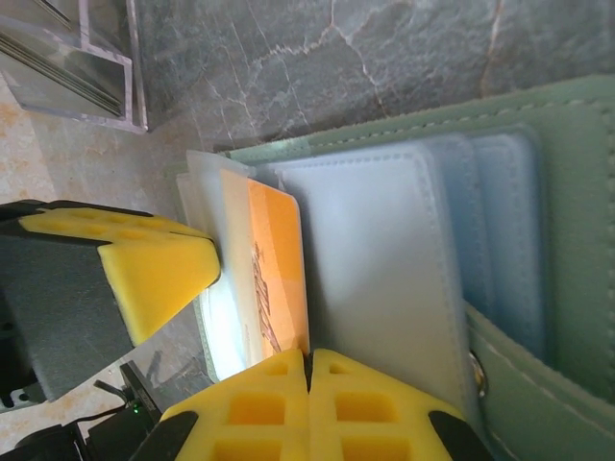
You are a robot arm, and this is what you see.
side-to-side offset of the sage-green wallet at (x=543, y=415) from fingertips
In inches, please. Probably 1.3 in right.
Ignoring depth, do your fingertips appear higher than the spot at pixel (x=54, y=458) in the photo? Yes.
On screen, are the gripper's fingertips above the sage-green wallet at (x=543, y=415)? Yes.
